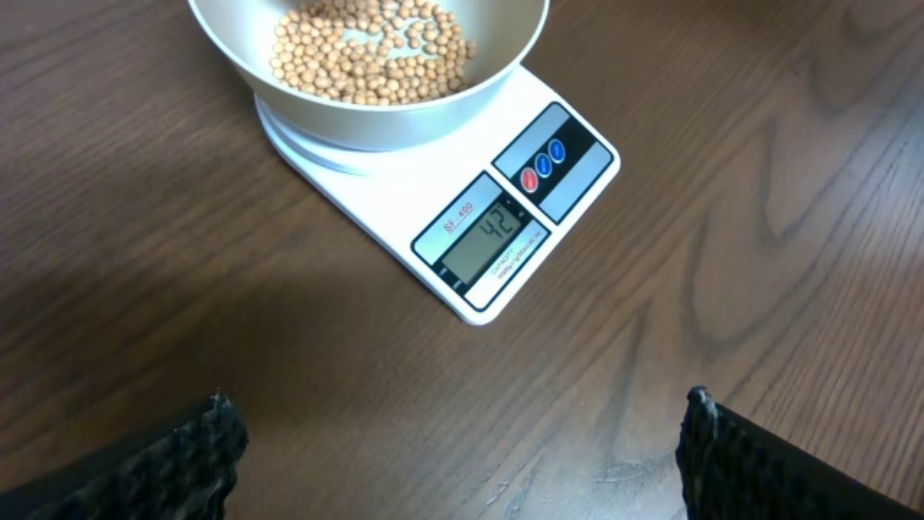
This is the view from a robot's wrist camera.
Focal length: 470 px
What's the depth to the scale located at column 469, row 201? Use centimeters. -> 27.3 cm.
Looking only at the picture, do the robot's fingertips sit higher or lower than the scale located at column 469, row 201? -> Lower.
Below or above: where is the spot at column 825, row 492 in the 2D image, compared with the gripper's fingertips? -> Below.
